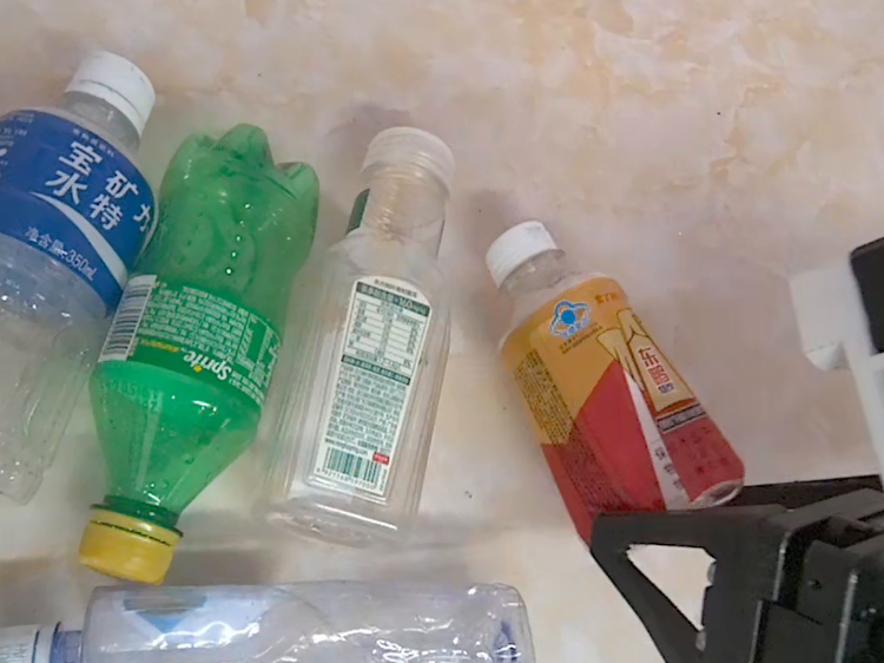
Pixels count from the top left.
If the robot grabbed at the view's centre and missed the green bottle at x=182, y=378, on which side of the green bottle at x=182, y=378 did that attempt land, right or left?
Right
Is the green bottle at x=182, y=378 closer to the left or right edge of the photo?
Left
